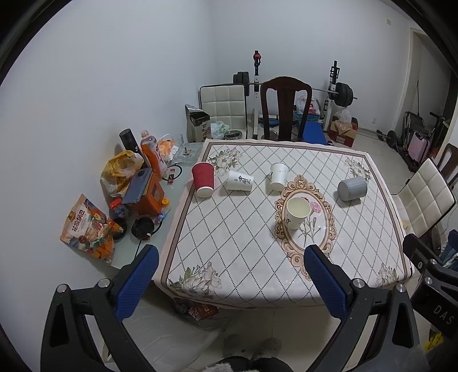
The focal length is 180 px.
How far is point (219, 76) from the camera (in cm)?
193.1
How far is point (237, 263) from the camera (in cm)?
45.9
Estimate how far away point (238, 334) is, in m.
0.804
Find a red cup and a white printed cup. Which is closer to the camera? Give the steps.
Red cup: pixel (202, 171), depth ≈ 61.1 cm
White printed cup: pixel (298, 208), depth ≈ 46.5 cm
Comparison: 46.5 < 61.1
Closer to the camera: white printed cup
